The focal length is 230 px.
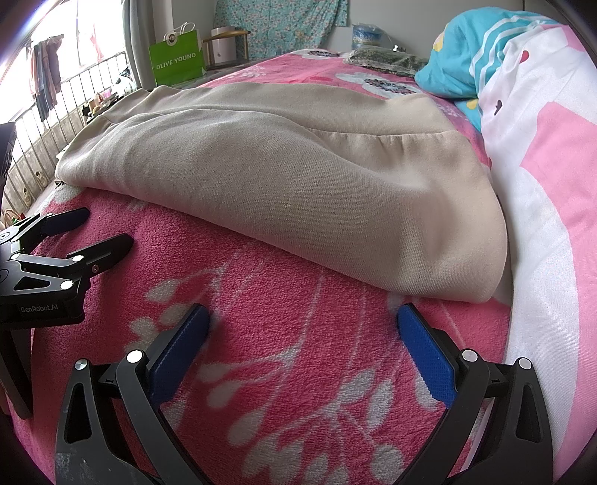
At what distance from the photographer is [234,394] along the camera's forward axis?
7.7 cm

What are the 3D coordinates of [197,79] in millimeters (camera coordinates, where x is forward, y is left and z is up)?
(748, 476, 716)

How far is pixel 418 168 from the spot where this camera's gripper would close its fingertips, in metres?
0.12

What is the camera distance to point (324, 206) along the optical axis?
0.10 metres

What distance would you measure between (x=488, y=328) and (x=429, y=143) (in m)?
0.13

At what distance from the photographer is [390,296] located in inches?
4.29

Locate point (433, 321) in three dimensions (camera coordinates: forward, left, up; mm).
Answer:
(96, -64, -41)

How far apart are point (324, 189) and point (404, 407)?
0.352 ft

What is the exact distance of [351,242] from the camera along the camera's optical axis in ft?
0.34

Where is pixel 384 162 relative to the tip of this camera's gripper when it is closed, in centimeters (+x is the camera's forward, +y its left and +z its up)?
(1.7, -5.5, 9.1)

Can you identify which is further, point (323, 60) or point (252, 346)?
point (323, 60)

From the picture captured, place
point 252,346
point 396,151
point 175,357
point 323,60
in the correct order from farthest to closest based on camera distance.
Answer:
point 323,60, point 396,151, point 252,346, point 175,357

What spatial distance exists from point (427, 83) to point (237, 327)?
0.72m

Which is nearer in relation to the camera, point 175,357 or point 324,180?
point 175,357

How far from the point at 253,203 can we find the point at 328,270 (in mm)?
50

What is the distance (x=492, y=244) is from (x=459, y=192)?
0.04m

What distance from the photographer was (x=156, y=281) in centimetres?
10.0

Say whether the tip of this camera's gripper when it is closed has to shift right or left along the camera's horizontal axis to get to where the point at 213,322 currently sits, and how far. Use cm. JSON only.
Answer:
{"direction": "left", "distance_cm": 4.3}

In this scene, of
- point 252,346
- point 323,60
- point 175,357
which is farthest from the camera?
point 323,60

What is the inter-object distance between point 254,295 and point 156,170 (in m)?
0.10

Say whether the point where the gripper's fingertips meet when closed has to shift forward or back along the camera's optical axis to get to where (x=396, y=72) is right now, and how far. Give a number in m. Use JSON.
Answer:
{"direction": "forward", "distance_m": 0.448}

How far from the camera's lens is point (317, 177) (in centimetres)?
10.7

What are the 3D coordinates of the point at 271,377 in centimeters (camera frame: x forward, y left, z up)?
(8.2, 1.4, -5.8)

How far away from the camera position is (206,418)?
0.224ft

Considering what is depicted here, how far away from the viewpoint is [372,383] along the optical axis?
8.1 cm

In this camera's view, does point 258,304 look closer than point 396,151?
Yes

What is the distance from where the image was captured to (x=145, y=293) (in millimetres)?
95
